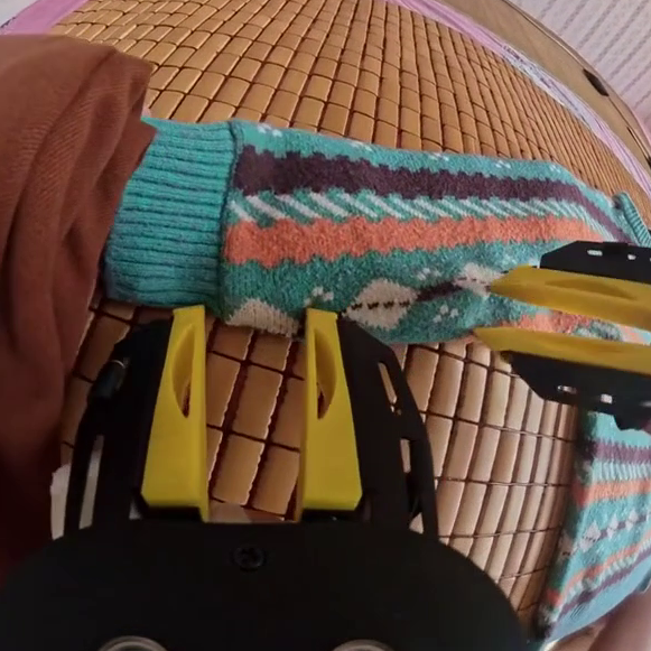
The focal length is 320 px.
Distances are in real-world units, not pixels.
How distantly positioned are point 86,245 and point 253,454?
0.133 metres

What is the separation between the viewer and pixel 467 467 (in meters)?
0.199

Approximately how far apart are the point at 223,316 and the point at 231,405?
4.9cm

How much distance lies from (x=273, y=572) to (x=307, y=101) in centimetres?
30.5

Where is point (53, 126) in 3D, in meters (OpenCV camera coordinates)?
(-0.067, -0.052, 0.049)

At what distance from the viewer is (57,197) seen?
0.187 feet

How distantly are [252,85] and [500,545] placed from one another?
0.431 meters

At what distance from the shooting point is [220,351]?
16.8 centimetres

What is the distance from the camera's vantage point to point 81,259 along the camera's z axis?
0.264ft

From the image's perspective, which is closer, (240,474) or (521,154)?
(240,474)

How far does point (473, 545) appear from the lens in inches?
7.47

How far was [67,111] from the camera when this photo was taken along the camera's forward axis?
5.2 cm

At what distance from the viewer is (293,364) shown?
0.587 ft

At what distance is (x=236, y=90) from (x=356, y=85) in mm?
123

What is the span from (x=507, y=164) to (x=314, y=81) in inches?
7.98

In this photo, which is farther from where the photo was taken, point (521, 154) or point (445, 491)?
point (521, 154)

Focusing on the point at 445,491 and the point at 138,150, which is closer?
the point at 138,150

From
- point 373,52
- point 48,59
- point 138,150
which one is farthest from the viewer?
point 373,52

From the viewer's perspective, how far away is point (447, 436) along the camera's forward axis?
0.650 feet

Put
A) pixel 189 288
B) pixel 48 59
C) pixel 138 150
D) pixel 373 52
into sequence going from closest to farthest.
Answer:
pixel 48 59
pixel 138 150
pixel 189 288
pixel 373 52

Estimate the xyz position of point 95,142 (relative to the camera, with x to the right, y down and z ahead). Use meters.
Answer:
(-0.065, -0.054, 0.065)

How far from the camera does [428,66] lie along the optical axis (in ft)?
1.048

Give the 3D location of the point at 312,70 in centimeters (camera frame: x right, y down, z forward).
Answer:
(-0.1, -25.2, 25.2)
